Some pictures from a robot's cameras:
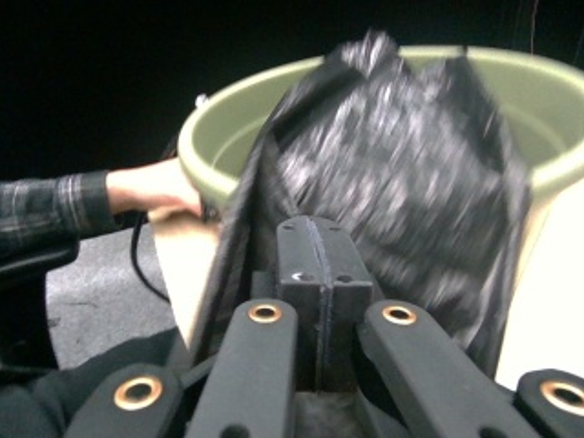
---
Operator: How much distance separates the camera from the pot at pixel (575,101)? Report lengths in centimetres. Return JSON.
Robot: {"answer_cm": 20.9}
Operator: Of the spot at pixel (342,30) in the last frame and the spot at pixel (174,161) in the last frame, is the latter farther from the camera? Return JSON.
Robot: {"answer": false}
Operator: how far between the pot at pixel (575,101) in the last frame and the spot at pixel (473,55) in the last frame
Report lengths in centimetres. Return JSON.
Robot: {"answer_cm": 8.5}
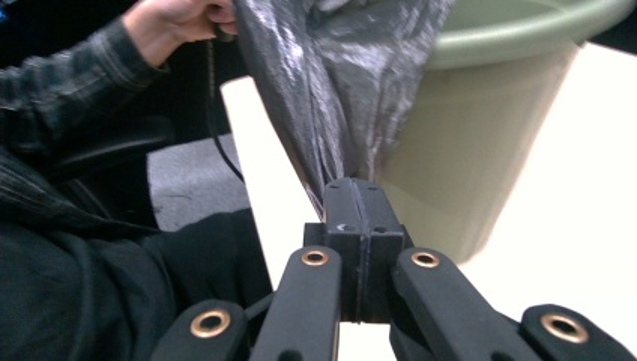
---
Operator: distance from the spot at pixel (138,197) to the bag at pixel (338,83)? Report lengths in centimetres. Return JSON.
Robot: {"answer_cm": 51.4}
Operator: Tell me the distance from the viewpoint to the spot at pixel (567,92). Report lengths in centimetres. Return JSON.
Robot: {"answer_cm": 43.8}
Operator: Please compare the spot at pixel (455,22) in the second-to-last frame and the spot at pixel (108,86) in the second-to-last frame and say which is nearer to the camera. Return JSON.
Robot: {"answer": "spot at pixel (108,86) in the second-to-last frame"}
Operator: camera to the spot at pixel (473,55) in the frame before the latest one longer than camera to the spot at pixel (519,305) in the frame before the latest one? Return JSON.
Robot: {"answer": false}
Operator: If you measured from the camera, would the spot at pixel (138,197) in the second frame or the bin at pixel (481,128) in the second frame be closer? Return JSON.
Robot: {"answer": "bin at pixel (481,128) in the second frame"}
